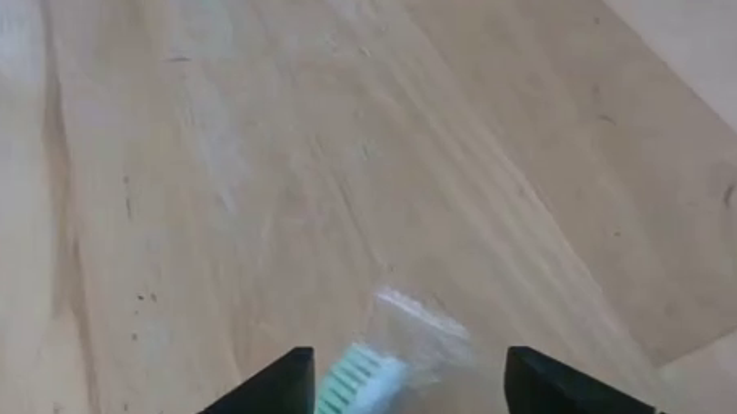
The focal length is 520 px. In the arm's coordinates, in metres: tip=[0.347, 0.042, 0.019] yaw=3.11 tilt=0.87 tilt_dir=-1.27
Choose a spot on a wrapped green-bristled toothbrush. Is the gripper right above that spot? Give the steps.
Wrapped green-bristled toothbrush: at (357, 387)
Where the gripper would land: (433, 388)
Gap right in the image ≈ -0.015 m
Gap up in the image ≈ 0.000 m
Image right, in the arm's axes = (cos(yaw), sin(yaw)) = (cos(3.11), sin(3.11)) = (-1.000, 0.032)
Image up, in the arm's axes = (-sin(yaw), cos(yaw)) = (-0.032, -1.000)
Move = gap right · image right + gap up · image up = -0.015 · (-1.000, 0.032) + 0.000 · (-0.032, -1.000) = (0.015, 0.000) m
New position = tip + move = (0.347, 0.042) + (0.015, 0.000) = (0.362, 0.042) m
Length of the move = √(0.015² + 0.000²) = 0.015 m
Lined up (within 0.02 m)? 0.015 < 0.02, so yes
